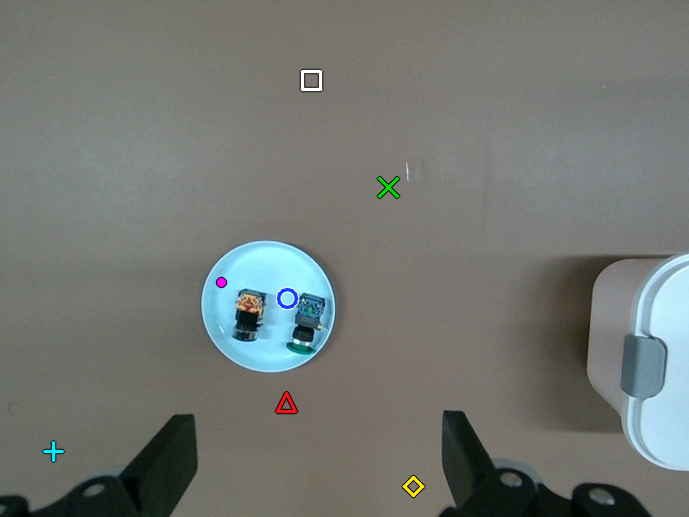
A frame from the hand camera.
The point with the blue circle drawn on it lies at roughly 58.4 centimetres from the camera.
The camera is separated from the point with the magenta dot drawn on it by 58.3 centimetres.
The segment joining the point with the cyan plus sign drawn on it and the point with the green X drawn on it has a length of 63.8 centimetres.
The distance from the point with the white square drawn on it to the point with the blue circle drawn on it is 29.4 centimetres.
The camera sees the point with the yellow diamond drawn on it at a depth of 61.8 centimetres.
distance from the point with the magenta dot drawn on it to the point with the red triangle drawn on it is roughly 19.7 centimetres
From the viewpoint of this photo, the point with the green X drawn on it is 56.0 centimetres away.
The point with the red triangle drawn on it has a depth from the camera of 60.6 centimetres.
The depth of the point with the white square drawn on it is 54.3 centimetres.
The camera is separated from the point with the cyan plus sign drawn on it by 62.9 centimetres.
